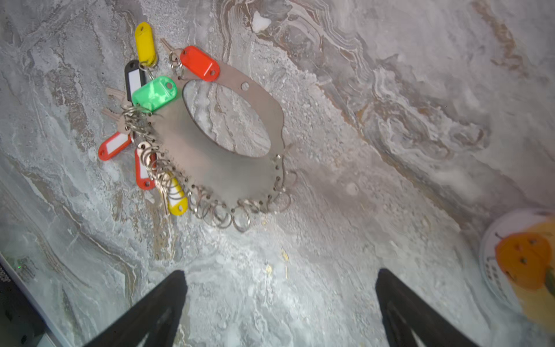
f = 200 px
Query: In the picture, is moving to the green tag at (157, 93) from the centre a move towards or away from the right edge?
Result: away from
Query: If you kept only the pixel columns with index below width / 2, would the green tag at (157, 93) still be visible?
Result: yes
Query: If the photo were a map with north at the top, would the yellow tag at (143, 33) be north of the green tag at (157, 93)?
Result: yes
